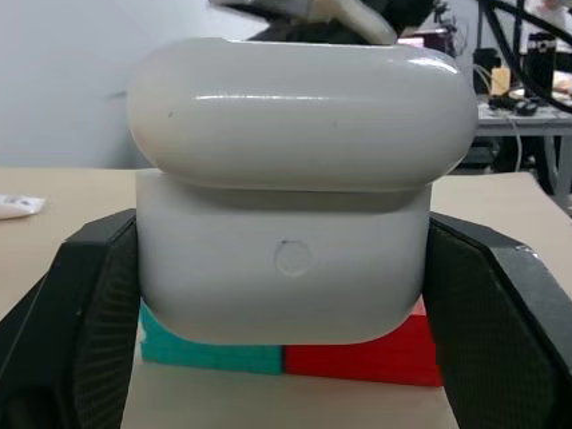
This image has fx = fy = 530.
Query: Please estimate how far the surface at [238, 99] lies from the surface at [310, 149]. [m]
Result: I'd say 0.013 m.
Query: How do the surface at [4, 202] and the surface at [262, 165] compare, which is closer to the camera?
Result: The nearer one is the surface at [262, 165].
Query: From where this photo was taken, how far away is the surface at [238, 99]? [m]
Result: About 0.075 m.
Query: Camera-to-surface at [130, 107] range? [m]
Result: It's roughly 0.079 m from the lens.
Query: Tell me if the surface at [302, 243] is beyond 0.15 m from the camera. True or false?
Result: False
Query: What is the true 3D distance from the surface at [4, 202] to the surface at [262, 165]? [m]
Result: That's roughly 0.518 m.
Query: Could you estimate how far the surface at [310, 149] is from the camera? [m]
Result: Around 0.077 m.
